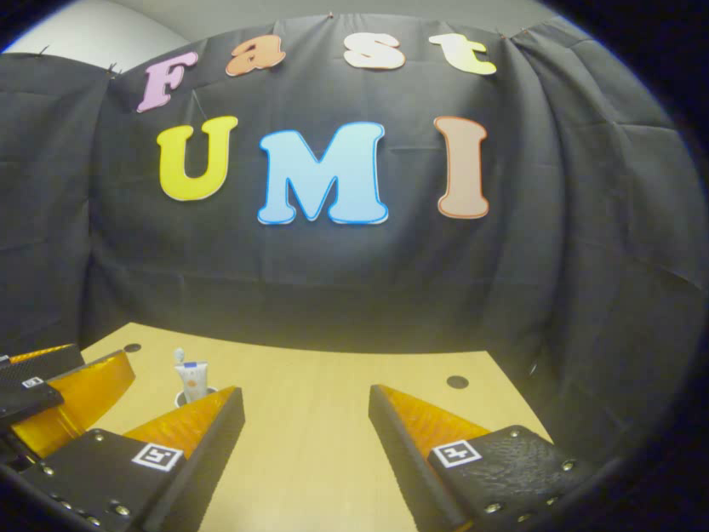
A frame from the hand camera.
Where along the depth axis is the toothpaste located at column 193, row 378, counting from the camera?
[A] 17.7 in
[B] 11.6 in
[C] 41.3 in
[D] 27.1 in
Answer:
[B] 11.6 in
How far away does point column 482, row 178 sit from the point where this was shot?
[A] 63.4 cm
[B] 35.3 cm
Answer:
[A] 63.4 cm
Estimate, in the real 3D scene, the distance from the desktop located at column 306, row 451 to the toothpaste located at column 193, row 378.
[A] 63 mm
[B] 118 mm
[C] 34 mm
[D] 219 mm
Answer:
[D] 219 mm
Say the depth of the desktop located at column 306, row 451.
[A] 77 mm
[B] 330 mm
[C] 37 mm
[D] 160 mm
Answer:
[B] 330 mm
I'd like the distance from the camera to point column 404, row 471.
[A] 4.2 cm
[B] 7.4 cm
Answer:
[B] 7.4 cm
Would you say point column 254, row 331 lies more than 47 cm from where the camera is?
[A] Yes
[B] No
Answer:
[A] Yes
